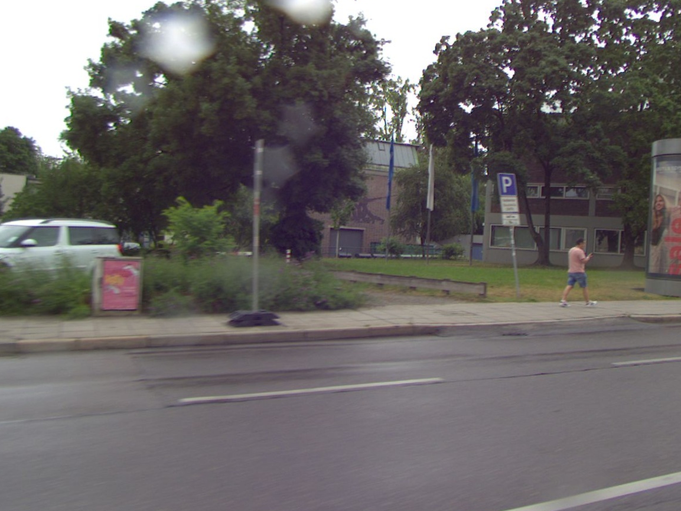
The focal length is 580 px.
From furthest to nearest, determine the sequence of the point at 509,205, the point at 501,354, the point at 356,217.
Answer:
the point at 356,217 → the point at 509,205 → the point at 501,354

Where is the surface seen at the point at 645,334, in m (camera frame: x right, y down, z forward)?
(5.59, 1.39, 10.60)

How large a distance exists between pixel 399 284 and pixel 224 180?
1264 centimetres

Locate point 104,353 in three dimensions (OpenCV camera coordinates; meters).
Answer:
(-3.38, 1.35, 8.38)

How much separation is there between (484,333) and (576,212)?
33.6m

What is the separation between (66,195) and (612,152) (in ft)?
88.9

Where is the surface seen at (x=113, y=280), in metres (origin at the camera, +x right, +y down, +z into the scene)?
(-4.12, 0.44, 10.57)

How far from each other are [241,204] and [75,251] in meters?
25.1

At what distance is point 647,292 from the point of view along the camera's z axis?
675 inches

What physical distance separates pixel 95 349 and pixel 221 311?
2.91 meters

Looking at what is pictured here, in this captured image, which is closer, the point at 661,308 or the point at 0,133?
the point at 661,308

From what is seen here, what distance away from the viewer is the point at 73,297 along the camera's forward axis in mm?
10566

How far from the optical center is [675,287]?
1815 cm

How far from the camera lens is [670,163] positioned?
18.1 metres

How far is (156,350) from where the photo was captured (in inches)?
345

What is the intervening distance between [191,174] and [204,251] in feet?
42.4

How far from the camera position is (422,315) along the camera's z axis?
449 inches

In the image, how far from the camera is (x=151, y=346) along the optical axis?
8.80 metres

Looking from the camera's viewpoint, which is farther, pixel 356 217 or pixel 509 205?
pixel 356 217

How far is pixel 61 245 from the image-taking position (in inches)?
505

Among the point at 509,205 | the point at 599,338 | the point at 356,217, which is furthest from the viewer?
the point at 356,217

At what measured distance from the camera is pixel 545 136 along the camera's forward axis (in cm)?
3260

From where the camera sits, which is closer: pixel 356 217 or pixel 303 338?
pixel 303 338
